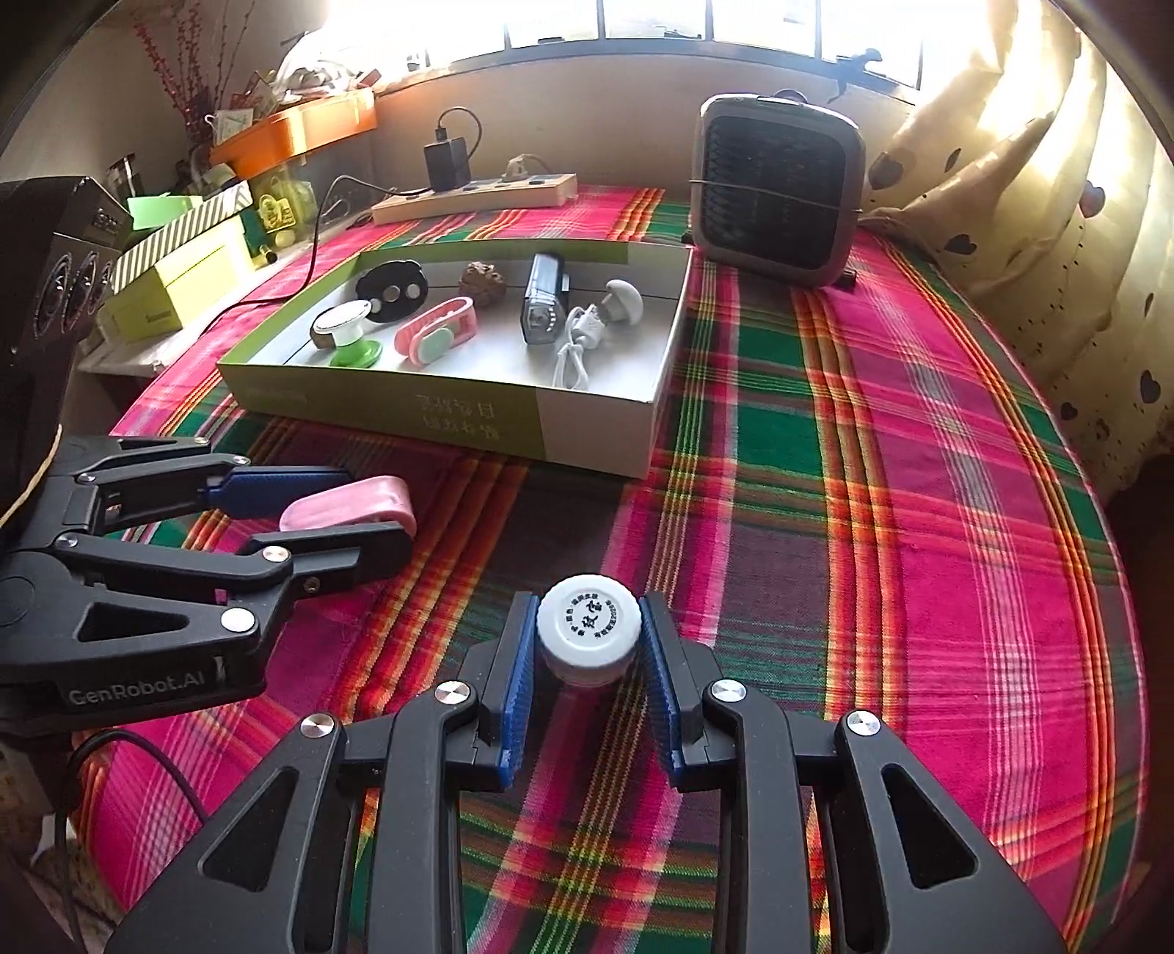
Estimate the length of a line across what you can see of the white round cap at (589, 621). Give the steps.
Actual span ≈ 3.0 cm
Edge pixels: (589, 574), (589, 686)
Span in pixels = 686 - 574 = 112 px
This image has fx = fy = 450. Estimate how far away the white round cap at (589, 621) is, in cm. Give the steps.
Depth = focal length * actual span / span in pixels = 450 * 3.0 / 112 = 12.1 cm
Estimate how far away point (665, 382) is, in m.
0.16
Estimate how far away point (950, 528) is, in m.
0.14
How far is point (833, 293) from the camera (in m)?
0.27
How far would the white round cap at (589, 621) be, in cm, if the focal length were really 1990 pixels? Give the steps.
Depth = focal length * actual span / span in pixels = 1990 * 3.0 / 112 = 53.3 cm
